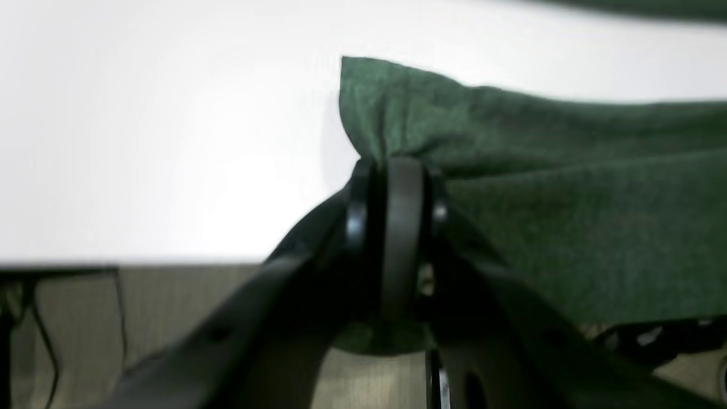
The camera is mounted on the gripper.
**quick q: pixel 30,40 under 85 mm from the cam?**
no

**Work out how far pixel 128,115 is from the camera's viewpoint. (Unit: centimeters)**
14.4 cm

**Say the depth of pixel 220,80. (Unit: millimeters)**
145 mm

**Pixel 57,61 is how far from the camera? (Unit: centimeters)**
14.5 cm

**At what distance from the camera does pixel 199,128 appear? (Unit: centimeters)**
14.4 cm

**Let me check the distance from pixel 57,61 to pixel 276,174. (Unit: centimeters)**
8.6 cm

